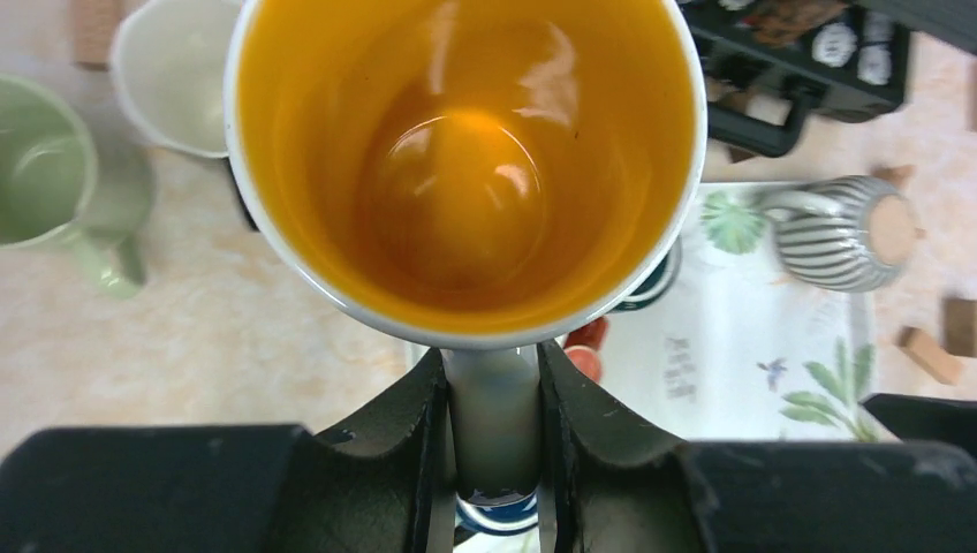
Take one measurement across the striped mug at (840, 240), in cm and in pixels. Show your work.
Real span ~ 9.6 cm
Edge pixels: (831, 180), (848, 292)
Span in the image = sqrt((848 - 831)**2 + (292 - 180)**2) = 113 px
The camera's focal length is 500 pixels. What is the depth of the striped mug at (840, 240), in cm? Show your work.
Distance = focal length * real span / span in the image = 500 * 9.6 / 113 = 42.5 cm
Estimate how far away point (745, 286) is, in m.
0.455
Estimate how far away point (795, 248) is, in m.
0.438
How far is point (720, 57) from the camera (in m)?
0.407
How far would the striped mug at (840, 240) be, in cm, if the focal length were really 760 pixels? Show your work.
Distance = focal length * real span / span in the image = 760 * 9.6 / 113 = 64.6 cm
